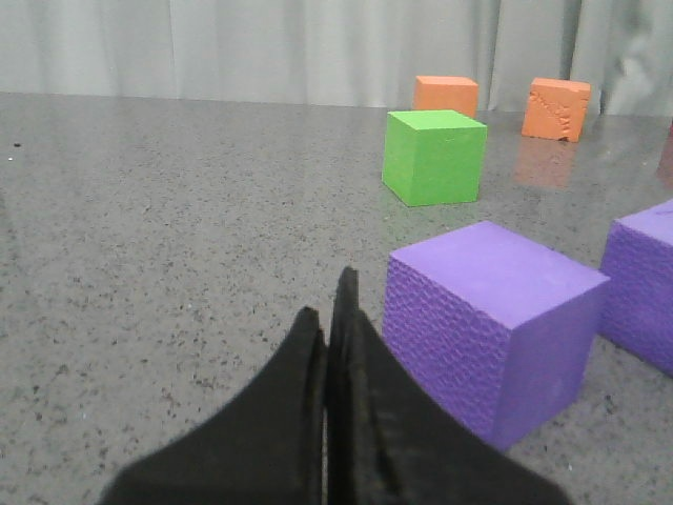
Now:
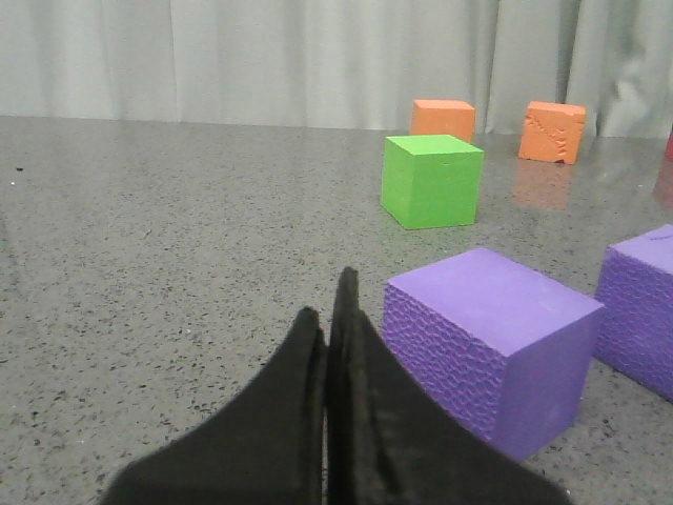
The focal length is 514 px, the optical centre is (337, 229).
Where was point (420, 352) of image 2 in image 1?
[423, 326]
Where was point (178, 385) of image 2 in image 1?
[179, 360]
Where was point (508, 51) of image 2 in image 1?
[512, 25]
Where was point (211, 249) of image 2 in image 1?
[212, 226]
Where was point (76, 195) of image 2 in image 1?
[74, 171]
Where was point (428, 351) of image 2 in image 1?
[431, 325]
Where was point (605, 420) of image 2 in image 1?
[607, 396]
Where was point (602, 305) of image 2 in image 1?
[607, 278]
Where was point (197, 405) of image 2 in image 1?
[199, 380]
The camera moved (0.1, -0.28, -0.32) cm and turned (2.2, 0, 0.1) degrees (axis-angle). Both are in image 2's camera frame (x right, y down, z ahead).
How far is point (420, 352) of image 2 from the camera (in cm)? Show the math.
In image 1: (423, 326)
Lens distortion: small
Without the rotation = (423, 326) rotated by (-2.2, 0, -0.1) degrees = (424, 346)
Parallax in y = 346 - 352 = -6 px, too small to triangulate
Depth by eye ≈ 20.1 cm
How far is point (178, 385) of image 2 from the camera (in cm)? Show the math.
In image 1: (179, 360)
Lens distortion: small
Without the rotation = (179, 360) rotated by (-2.2, 0, -0.1) degrees = (178, 382)
Parallax in y = 382 - 385 = -3 px, too small to triangulate
Depth by eye ≈ 23.4 cm
